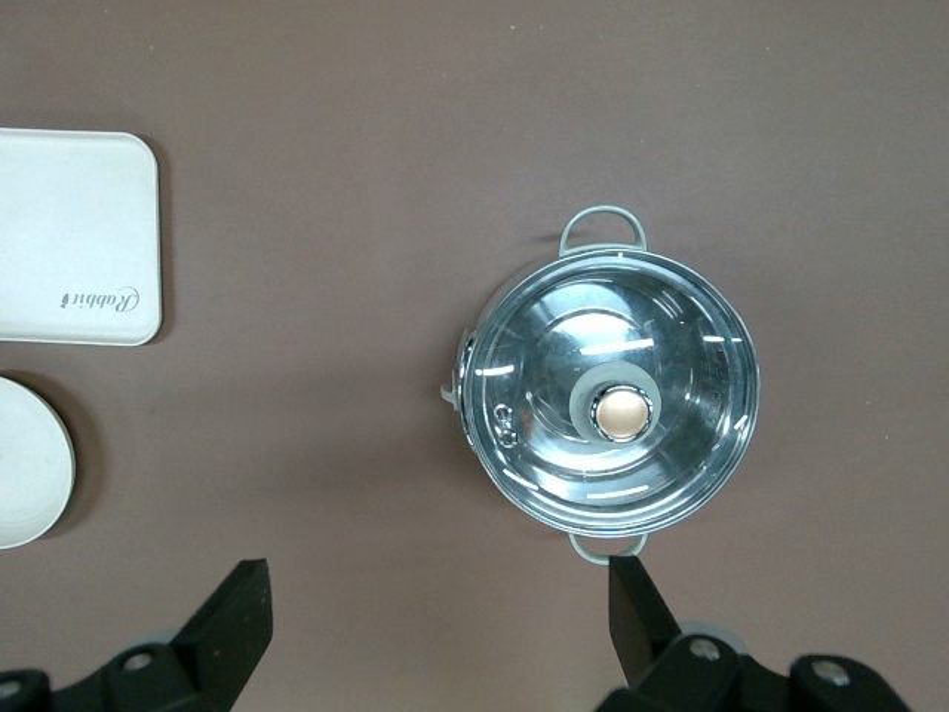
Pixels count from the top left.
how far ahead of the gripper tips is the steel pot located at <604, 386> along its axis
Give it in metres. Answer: roughly 0.268 metres
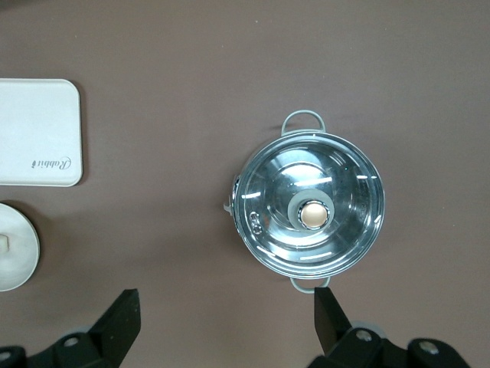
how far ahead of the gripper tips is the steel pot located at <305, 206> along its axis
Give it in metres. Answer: roughly 0.270 metres
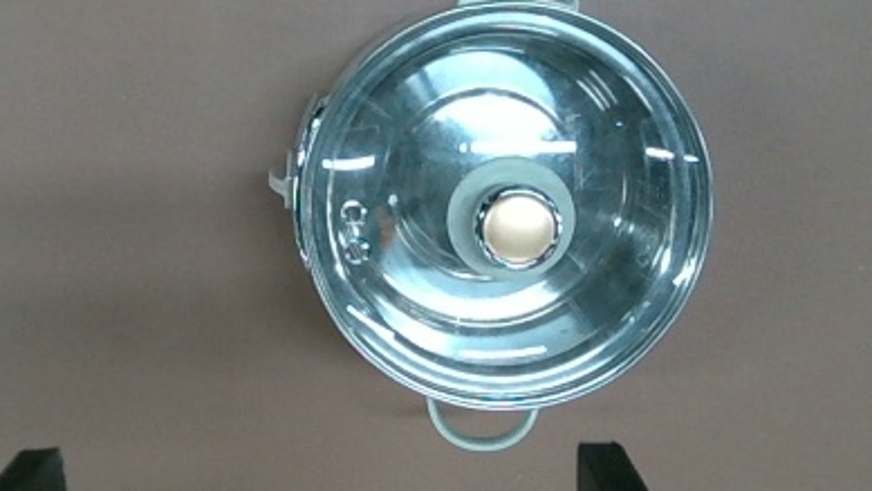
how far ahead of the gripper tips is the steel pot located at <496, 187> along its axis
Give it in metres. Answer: roughly 0.305 metres
